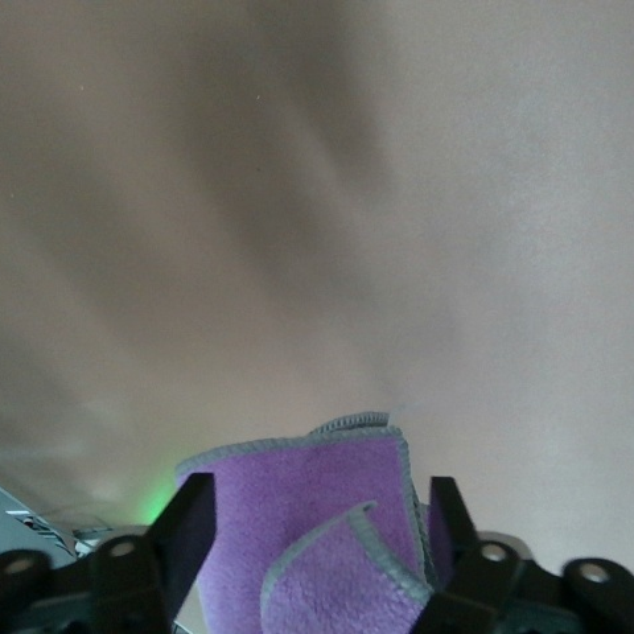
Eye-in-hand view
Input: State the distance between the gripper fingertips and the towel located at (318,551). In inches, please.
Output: 0.4
